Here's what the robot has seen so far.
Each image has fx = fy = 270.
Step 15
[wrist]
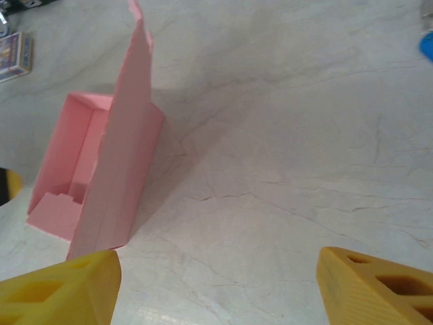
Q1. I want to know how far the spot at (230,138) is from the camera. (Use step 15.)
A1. 27.6 cm

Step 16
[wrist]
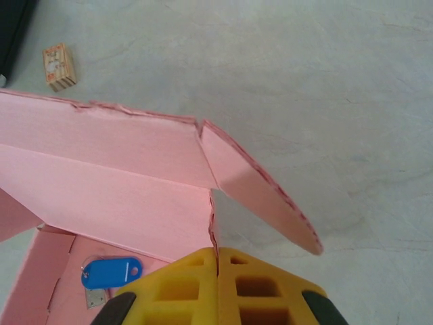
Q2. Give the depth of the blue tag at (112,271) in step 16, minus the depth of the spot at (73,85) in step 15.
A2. -14.7 cm

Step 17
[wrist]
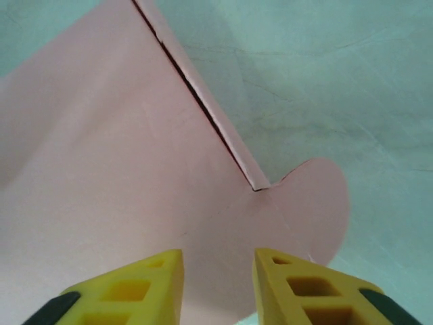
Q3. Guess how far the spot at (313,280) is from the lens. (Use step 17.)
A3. 7.0 cm

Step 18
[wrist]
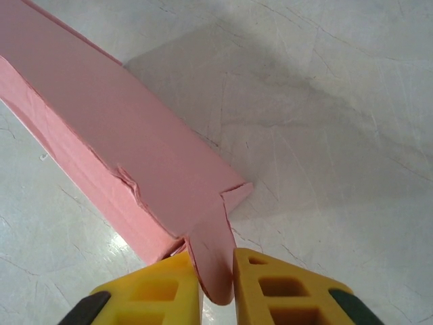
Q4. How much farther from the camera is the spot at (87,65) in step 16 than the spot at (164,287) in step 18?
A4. 25.2 cm

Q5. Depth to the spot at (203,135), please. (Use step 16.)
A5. 7.3 cm

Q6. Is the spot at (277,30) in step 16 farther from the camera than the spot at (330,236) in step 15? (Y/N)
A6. Y

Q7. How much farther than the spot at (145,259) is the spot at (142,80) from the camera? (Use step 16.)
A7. 8.5 cm

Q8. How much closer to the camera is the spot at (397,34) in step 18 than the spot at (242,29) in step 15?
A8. 11.0 cm

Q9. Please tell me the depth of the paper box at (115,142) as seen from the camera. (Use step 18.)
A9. 9.7 cm

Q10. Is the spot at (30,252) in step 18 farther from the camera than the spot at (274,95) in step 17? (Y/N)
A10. Y

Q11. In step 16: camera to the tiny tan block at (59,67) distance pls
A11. 30.9 cm

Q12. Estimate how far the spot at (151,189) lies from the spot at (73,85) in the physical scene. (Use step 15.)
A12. 19.5 cm

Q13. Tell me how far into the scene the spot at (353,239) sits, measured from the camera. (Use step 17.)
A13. 13.2 cm

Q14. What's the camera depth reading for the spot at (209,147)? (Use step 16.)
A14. 7.6 cm

